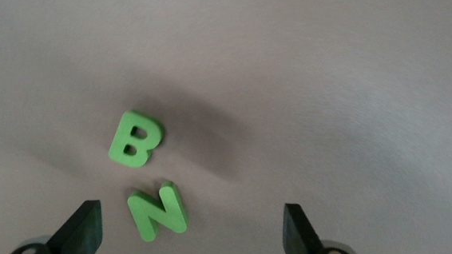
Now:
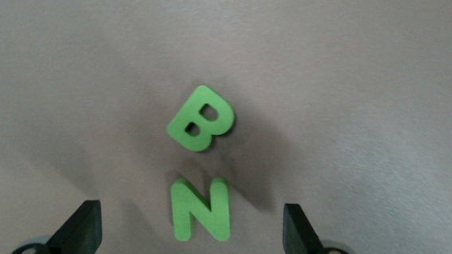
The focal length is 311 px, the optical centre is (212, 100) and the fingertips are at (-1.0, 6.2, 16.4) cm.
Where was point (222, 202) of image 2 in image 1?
[172, 202]
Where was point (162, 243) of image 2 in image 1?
[134, 246]
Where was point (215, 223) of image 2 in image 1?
[171, 220]
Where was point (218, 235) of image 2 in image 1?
[177, 229]
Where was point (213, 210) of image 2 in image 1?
[167, 210]
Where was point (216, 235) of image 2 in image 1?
[175, 229]
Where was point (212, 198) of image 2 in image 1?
[163, 201]
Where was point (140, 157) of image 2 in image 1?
[95, 183]
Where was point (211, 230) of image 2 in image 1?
[170, 226]
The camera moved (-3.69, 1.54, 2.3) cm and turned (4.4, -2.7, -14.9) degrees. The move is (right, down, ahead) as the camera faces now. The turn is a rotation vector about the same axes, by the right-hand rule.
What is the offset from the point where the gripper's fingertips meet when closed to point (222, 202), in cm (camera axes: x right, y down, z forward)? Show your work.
Same point in image 1: (172, 202)
Lens distortion: small
With the camera's turn undone = (172, 202) rotated by (-4.4, 2.7, 14.9) degrees = (157, 216)
Shift in x = 157 - 222 = -65 px
Pixels from centre = 157 - 212 = -55 px
Depth = (focal length · move right - pixels from centre · move ahead) / shift = (311 · (-3.69) - (-55) · 2.3) / (-65) = (-1147.59 - (-126.5)) / (-65) = -1021.09 / (-65) = 15.7 cm
Right of the camera = (x - centre x) · depth / focal length = (222 - 212) · 15.7 / 311 = 0.5 cm
Down from the camera = (y - centre y) · depth / focal length = (202 - 100) · 15.7 / 311 = 5.1 cm
From the fingertips = (right, down, depth) - fingertips = (0.5, 5.1, 15.7) - (-1.0, 6.2, 16.4) = (1.5, -1.1, -0.7) cm
Would the fingertips close on that exact spot? maybe
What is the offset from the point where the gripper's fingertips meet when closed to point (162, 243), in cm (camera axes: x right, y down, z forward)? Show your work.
Same point in image 1: (134, 246)
Lens distortion: small
With the camera's turn undone = (134, 246) rotated by (-4.4, 2.7, 14.9) degrees = (108, 250)
Shift in x = 108 - 162 = -54 px
Pixels from centre = 108 - 212 = -104 px
Depth = (focal length · move right - pixels from centre · move ahead) / shift = (311 · (-3.69) - (-104) · 2.3) / (-54) = (-1147.59 - (-239.2)) / (-54) = -908.39 / (-54) = 16.8 cm
Right of the camera = (x - centre x) · depth / focal length = (162 - 212) · 16.8 / 311 = -2.7 cm
Down from the camera = (y - centre y) · depth / focal length = (243 - 100) · 16.8 / 311 = 7.7 cm
From the fingertips = (right, down, depth) - fingertips = (-2.7, 7.7, 16.8) - (-1.0, 6.2, 16.4) = (-1.7, 1.5, 0.4) cm
Would the fingertips close on that exact spot? maybe
